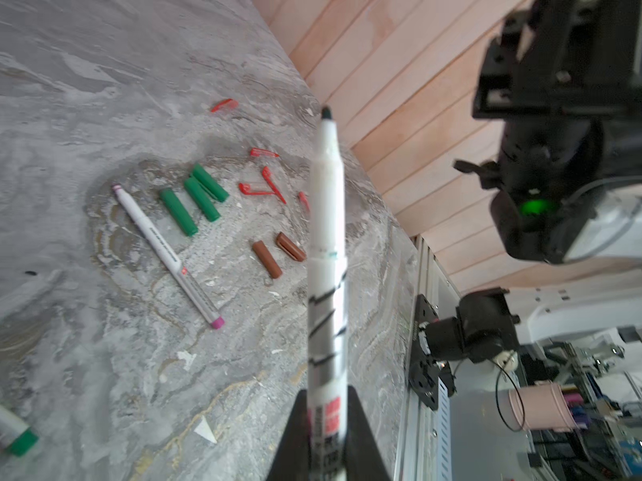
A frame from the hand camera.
[request] Determine whether the point at (x=81, y=270) or the pink-ended pen at (x=167, y=257) is closer to the camera.
[A] the pink-ended pen at (x=167, y=257) [B] the point at (x=81, y=270)
[reply] [B] the point at (x=81, y=270)
[request] Along the viewing direction, how far away is the table at (x=51, y=124)?
[A] 0.420 metres [B] 0.198 metres [C] 0.288 metres
[reply] [B] 0.198 metres
[request] distance from camera to the point at (x=340, y=345)?
[A] 0.064 metres [B] 0.038 metres [C] 0.014 metres [D] 0.023 metres
[reply] [A] 0.064 metres
[request] In three-dimensional space, how far apart are the point at (x=545, y=130) and the table at (x=51, y=124)?
[A] 0.349 metres [B] 0.180 metres
[reply] [A] 0.349 metres
[request] Check whether the distance from the camera to the point at (x=99, y=279) is below 0.3 metres.
[A] No [B] Yes
[reply] [B] Yes
